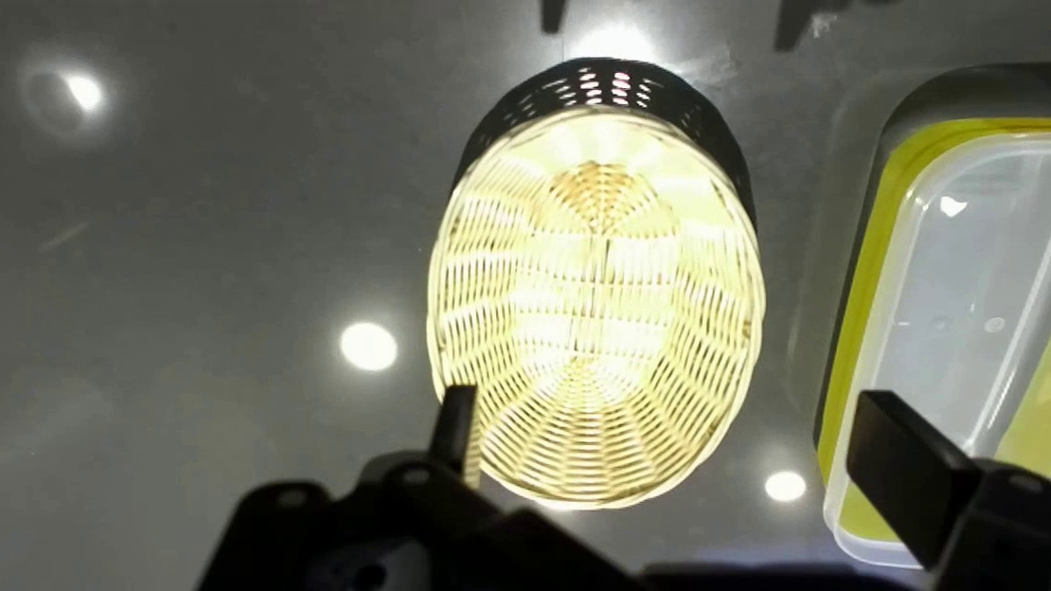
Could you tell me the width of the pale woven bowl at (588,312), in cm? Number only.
16.2
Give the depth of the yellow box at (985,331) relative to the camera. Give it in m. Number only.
0.372
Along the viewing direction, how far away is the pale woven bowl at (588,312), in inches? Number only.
15.6
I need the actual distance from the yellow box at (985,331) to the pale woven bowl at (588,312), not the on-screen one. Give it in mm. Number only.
212
